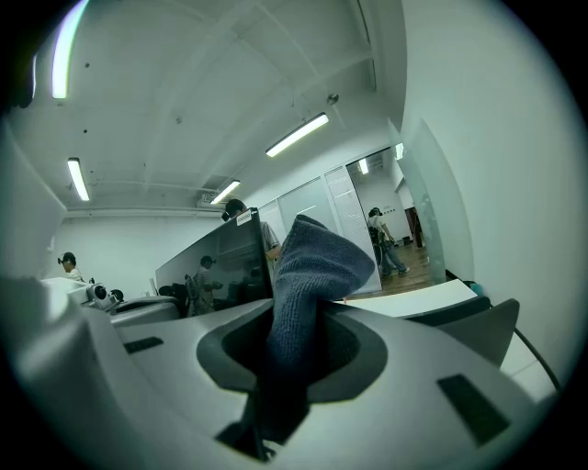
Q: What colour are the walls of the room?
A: The walls are white.
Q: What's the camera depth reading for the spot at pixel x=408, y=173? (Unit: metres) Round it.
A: Approximately 1.6 m
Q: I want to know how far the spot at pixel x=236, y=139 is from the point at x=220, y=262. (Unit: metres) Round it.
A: Approximately 3.1 m
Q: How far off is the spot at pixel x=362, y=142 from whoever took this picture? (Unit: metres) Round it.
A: Approximately 2.2 m
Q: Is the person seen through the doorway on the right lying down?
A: No, that person is upright on their feet.
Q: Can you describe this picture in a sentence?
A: A gripper holds up a bunched piece of fabric in a white-walled room with a large dark screen, glass panels and several people in the background.
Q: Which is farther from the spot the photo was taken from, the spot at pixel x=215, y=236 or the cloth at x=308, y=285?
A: The spot at pixel x=215, y=236
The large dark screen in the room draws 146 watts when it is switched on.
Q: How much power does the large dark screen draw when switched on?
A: It draws 146 watts.
